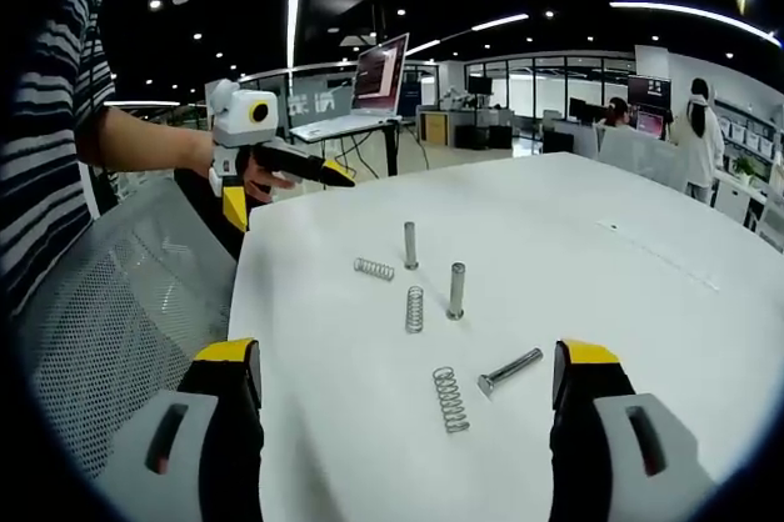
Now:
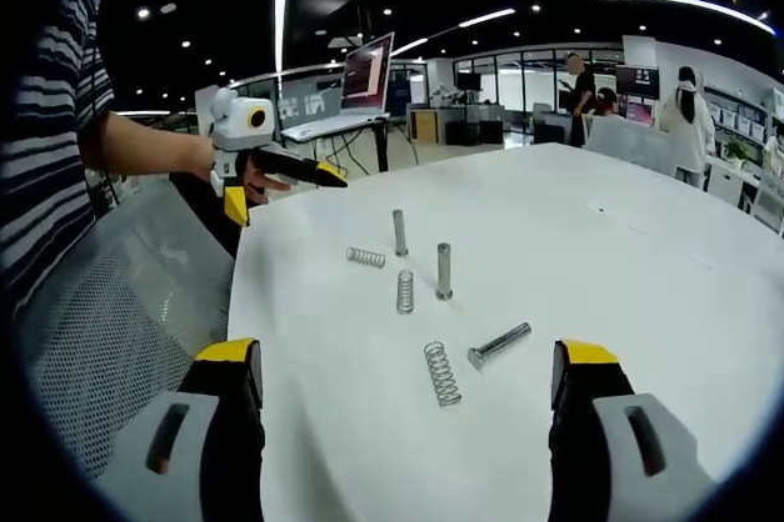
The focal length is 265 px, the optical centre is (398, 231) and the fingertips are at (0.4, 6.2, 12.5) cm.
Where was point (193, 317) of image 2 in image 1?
[192, 319]
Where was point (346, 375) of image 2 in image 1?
[351, 395]
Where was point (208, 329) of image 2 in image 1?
[207, 330]
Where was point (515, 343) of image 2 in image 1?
[526, 369]
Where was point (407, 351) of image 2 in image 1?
[414, 373]
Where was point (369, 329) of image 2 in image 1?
[376, 348]
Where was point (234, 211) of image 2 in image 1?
[232, 213]
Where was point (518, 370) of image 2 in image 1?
[527, 397]
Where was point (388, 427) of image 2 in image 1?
[392, 452]
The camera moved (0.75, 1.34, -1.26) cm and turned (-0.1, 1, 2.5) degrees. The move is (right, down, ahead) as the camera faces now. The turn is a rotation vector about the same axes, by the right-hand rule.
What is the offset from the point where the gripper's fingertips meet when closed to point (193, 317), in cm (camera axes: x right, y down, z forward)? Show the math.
Same point in image 1: (192, 319)
Lens distortion: too large to triangulate
Depth by eye ≈ 21.8 cm
Right of the camera ≈ -22.9 cm
Down from the camera ≈ 9.6 cm
From the fingertips = (right, down, depth) - fingertips = (-22.9, 9.6, 21.8) - (0.4, 6.2, 12.5) = (-23.3, 3.4, 9.3) cm
Between the fingers? no
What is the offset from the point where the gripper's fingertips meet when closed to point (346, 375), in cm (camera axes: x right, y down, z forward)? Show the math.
Same point in image 1: (351, 395)
Lens distortion: too large to triangulate
Depth by eye ≈ 18.2 cm
Right of the camera ≈ -4.0 cm
Down from the camera ≈ 11.2 cm
From the fingertips = (right, down, depth) - fingertips = (-4.0, 11.2, 18.2) - (0.4, 6.2, 12.5) = (-4.4, 5.0, 5.7) cm
Between the fingers? no
